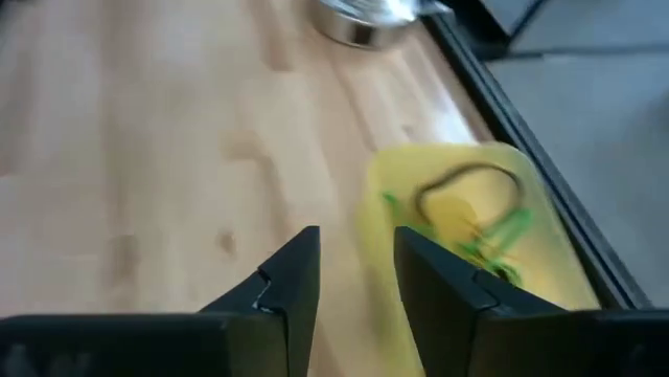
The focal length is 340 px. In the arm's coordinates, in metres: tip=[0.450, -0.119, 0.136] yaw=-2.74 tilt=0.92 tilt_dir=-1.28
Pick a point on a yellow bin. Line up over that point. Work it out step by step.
Yellow bin: at (405, 167)
Going straight down, the gripper lands at: (316, 325)
Offset right in the image: about 0.057 m
Offset up in the image: about 0.104 m
Image right, in the arm's axes = (cos(yaw), sin(yaw)) = (cos(-2.74), sin(-2.74)) = (-0.920, -0.391)
Image up, in the arm's axes = (-sin(yaw), cos(yaw)) = (0.391, -0.920)
Move = offset right * image right + offset up * image up = 0.057 * (-0.920, -0.391) + 0.104 * (0.391, -0.920) = (-0.012, -0.118) m
Target = tip + move = (0.450, -0.119) + (-0.012, -0.118) = (0.438, -0.237) m
Distance to move = sqrt((-0.012)^2 + (-0.118)^2) = 0.119 m
Lined up before the move (within 0.02 m)? 0.119 >= 0.02, so no
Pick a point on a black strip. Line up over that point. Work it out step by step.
Black strip: at (619, 292)
Going straight down, the gripper lands at: (316, 325)
Offset right in the image: about 0.243 m
Offset up in the image: about 0.030 m
Image right, in the arm's axes = (cos(yaw), sin(yaw)) = (cos(-2.74), sin(-2.74)) = (-0.920, -0.391)
Image up, in the arm's axes = (-sin(yaw), cos(yaw)) = (0.391, -0.920)
Move = offset right * image right + offset up * image up = 0.243 * (-0.920, -0.391) + 0.030 * (0.391, -0.920) = (-0.212, -0.123) m
Target = tip + move = (0.450, -0.119) + (-0.212, -0.123) = (0.238, -0.242) m
Distance to move = sqrt((-0.212)^2 + (-0.123)^2) = 0.245 m
Lined up before the move (within 0.02 m)? 0.245 >= 0.02, so no
